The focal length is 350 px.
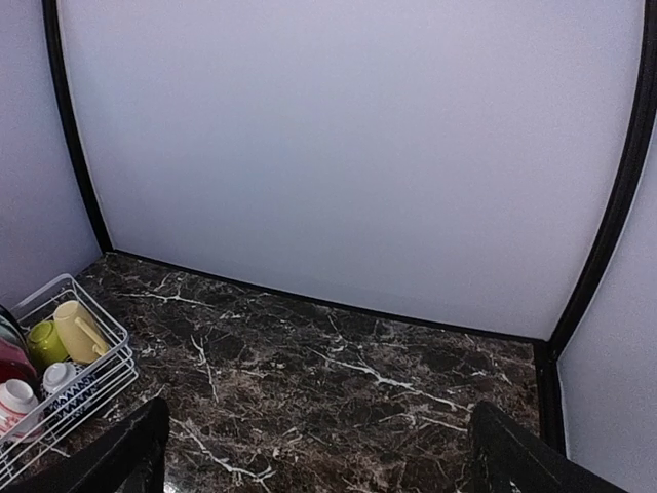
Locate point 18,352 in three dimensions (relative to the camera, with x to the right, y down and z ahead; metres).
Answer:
(-0.508, 0.178, 0.427)

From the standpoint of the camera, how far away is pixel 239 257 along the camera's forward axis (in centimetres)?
76.6

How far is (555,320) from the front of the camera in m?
0.577

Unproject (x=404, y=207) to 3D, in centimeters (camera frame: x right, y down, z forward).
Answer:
(14.5, -6.6, 57.7)

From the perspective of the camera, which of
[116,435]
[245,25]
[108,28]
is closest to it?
[116,435]

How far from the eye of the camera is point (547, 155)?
444 mm

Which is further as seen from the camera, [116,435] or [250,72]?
[250,72]

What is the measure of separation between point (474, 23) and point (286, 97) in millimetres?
316

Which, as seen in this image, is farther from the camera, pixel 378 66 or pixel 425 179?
pixel 425 179

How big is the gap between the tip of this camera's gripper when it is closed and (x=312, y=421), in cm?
44.5

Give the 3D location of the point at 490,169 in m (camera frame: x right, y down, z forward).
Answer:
(0.264, -0.119, 0.491)

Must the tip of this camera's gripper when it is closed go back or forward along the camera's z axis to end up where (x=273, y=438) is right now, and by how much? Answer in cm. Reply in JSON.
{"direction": "forward", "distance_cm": 36.9}

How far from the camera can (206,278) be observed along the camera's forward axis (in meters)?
0.793

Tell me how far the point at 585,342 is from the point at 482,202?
0.322 m

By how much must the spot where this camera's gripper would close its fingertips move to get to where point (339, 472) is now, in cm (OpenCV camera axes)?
(2.8, 25.6, 32.0)

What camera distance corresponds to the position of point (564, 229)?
1.602ft

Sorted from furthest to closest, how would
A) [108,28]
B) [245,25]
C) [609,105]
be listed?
[108,28] → [245,25] → [609,105]

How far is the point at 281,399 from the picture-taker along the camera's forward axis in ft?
1.710

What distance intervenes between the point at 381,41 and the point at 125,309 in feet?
2.386

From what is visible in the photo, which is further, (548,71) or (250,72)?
(250,72)

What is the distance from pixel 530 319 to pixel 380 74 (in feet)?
1.728

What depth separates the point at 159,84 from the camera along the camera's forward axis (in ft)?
1.978

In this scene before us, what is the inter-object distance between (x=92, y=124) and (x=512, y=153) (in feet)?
2.991

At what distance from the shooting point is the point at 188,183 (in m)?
0.709

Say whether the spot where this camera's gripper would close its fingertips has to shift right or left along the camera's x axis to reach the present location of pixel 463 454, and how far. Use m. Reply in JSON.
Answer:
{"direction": "right", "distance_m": 0.208}

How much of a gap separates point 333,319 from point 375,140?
1.132ft

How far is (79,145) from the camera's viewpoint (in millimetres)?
775
